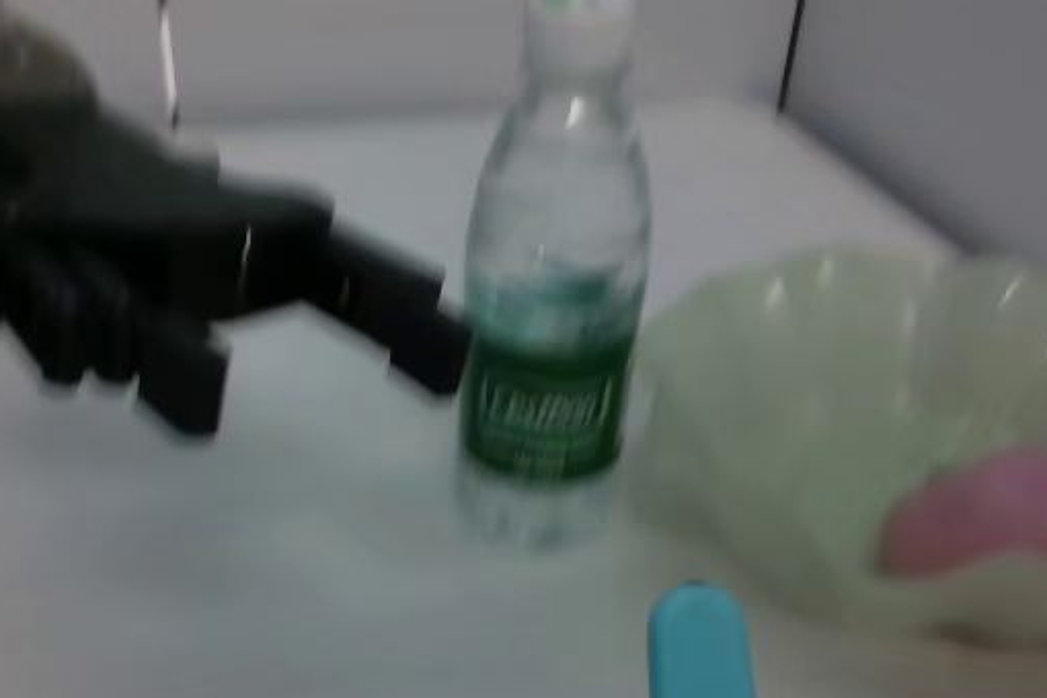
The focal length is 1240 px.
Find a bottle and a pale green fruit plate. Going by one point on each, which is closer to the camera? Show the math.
Bottle: at (563, 208), depth: about 37.7 cm
Pale green fruit plate: at (822, 378), depth: about 50.8 cm
Compare the depths: 37.7 < 50.8
Answer: bottle
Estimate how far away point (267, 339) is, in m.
0.569
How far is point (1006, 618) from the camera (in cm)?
38.5
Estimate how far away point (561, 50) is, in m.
0.353
